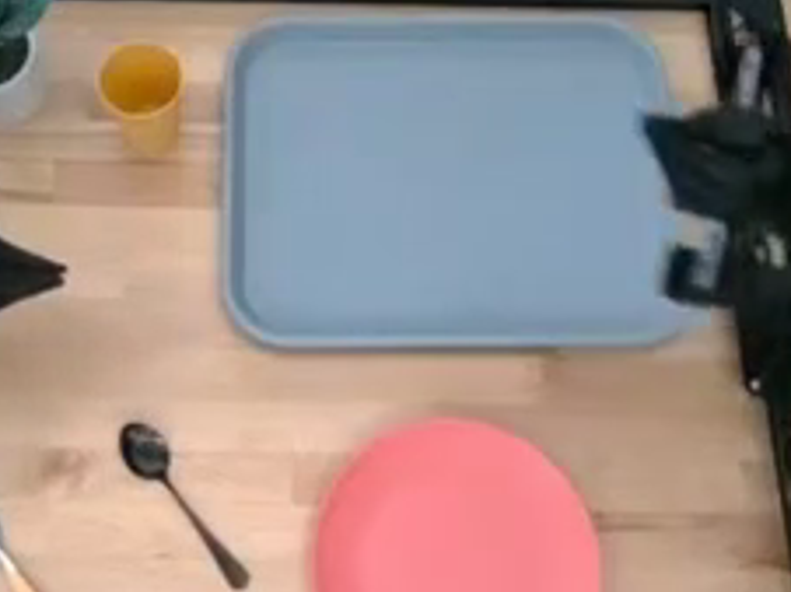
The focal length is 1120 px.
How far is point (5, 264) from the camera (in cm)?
88.6
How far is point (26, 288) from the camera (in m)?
0.871
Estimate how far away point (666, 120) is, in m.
0.698
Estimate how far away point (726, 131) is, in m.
0.710
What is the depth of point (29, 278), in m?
0.869
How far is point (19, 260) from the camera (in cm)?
87.4
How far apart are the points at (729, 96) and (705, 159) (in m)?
0.086
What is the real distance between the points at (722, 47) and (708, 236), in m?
0.138
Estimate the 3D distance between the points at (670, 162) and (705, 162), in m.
0.022
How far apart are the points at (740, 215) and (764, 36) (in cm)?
12.1
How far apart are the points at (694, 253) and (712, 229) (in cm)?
2.7
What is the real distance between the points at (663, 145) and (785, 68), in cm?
9.9
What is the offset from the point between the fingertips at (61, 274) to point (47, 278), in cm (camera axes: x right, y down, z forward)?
-0.9, 0.2, -0.9
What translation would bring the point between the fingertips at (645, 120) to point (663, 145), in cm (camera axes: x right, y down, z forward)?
1.2, 1.5, 0.3
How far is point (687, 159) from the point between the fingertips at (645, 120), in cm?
3.6
